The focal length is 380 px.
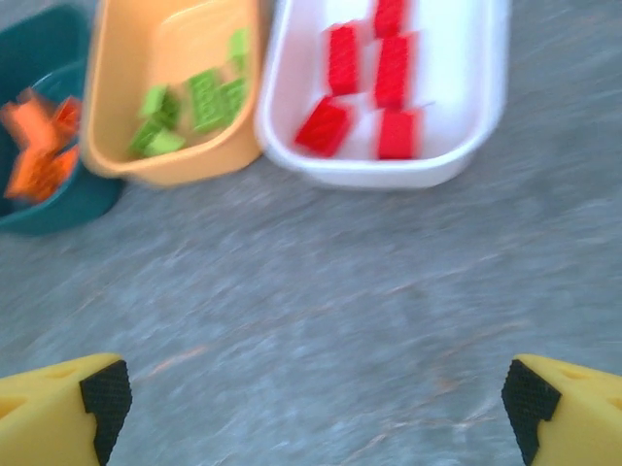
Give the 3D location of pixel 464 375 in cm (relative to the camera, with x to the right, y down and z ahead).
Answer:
(10.0, 9.8, 25.3)

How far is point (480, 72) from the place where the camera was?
0.264m

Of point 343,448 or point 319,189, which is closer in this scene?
point 343,448

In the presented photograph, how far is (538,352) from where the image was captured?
24.5 centimetres

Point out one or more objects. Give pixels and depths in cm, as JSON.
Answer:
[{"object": "white bin", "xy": [447, 166], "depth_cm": 24.1}, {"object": "red legos", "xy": [389, 73], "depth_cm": 31.2}]

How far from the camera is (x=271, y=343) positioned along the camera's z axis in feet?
0.975

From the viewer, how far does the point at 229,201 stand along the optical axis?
1.134 ft

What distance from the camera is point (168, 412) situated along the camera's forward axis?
0.305 meters

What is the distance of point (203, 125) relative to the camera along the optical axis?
0.359 m

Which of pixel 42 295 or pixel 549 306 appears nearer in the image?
pixel 549 306

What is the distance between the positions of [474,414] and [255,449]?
157 millimetres

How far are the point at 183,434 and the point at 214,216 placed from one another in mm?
180

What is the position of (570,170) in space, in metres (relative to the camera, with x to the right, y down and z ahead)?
(0.185, -0.043, 0.271)

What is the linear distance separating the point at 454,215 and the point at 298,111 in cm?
15.6

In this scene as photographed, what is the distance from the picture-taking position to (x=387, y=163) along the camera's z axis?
24.1cm

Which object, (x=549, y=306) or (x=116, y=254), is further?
(x=116, y=254)

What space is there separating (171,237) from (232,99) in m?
0.145

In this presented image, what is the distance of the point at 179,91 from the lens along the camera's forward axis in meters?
0.398
